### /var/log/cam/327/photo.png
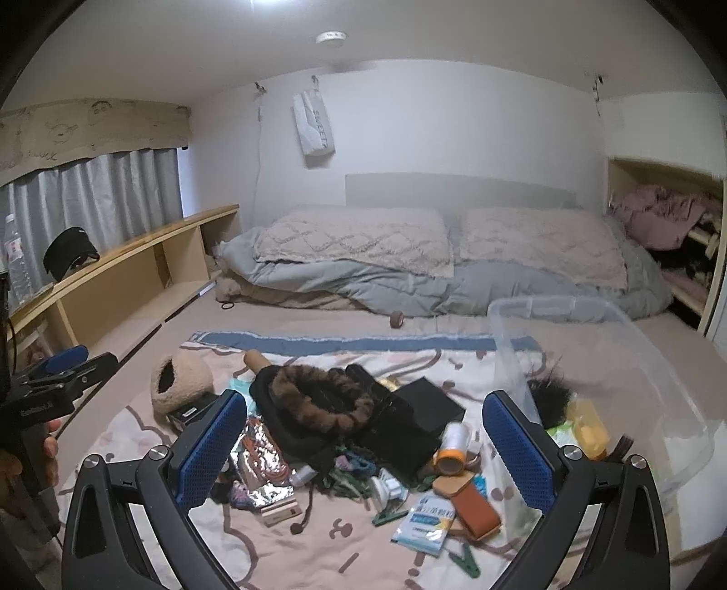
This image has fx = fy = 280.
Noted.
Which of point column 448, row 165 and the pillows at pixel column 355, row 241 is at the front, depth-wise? the pillows at pixel column 355, row 241
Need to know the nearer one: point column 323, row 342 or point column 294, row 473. point column 294, row 473
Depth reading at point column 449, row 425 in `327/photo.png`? approx. 40.0 cm
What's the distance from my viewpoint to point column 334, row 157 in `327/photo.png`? approx. 111.1 cm
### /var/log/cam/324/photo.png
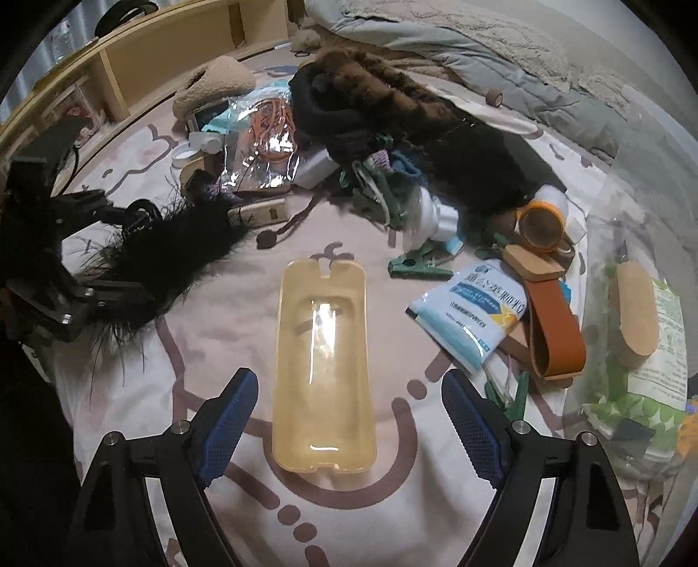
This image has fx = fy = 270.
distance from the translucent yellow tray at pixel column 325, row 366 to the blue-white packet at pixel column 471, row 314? approx. 10.5 cm
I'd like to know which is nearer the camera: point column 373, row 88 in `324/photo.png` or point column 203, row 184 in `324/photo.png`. point column 373, row 88 in `324/photo.png`
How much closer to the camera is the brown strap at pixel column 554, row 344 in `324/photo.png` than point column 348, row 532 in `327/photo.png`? 14.9 cm
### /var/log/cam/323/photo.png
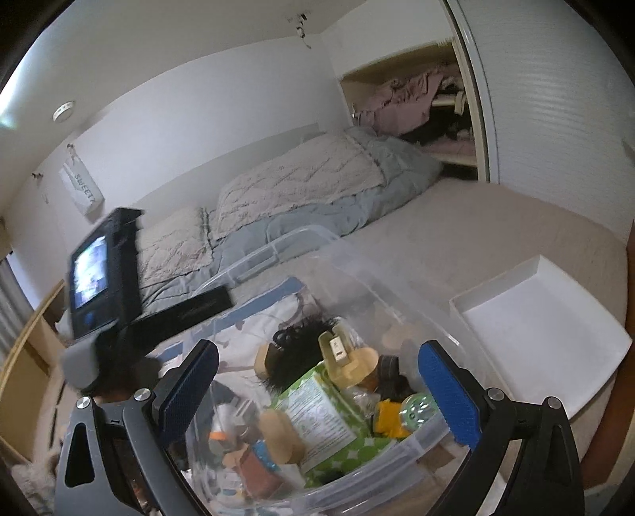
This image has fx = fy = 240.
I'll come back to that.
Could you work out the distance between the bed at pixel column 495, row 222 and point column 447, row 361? approx. 71.5 cm
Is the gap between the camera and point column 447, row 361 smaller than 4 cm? nope
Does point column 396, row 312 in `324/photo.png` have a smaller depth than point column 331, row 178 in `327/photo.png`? yep
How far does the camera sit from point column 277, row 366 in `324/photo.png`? approx. 16.9 cm
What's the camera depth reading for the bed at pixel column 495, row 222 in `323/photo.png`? approx. 58.8 cm
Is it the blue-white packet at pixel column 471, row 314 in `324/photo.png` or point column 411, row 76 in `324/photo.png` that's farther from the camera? point column 411, row 76 in `324/photo.png`
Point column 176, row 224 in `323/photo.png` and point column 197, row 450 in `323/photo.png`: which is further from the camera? point column 176, row 224 in `323/photo.png`
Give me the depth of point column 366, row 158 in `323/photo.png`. approx. 88.2 cm
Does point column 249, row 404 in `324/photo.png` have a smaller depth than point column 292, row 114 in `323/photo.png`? yep
